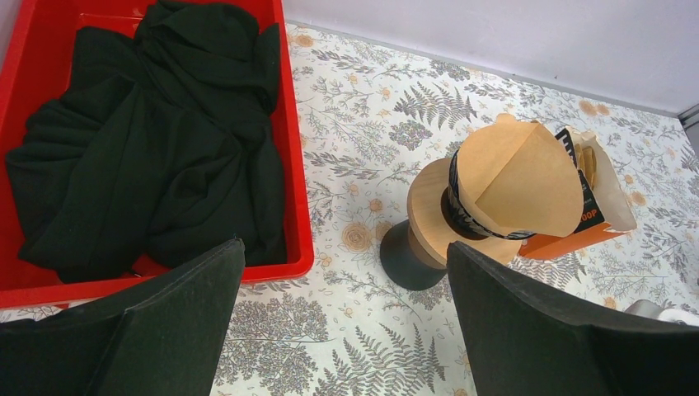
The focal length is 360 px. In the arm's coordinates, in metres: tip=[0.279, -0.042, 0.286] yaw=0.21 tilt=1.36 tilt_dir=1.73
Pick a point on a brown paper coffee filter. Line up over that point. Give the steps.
Brown paper coffee filter: pixel (515, 176)
Going straight down, the gripper lands at: (288, 333)
Offset right in the picture ≈ 0.173 m
Offset up in the picture ≈ 0.112 m
Picture right, in the arm's axes = (cos(yaw), sin(yaw)) = (cos(0.21), sin(0.21)) = (0.978, 0.208)
Picture up, in the arm's axes = (-sin(yaw), cos(yaw)) = (-0.208, 0.978)
Move = offset right × picture right + offset up × picture up = 0.173 × (0.978, 0.208) + 0.112 × (-0.208, 0.978) = (0.146, 0.146) m
New position = tip + move = (0.279, -0.042) + (0.146, 0.146) = (0.425, 0.104) m
Distance to move = √(0.146² + 0.146²) = 0.206 m
Lined up before the move (within 0.02 m)? 0.206 ≥ 0.02, so no
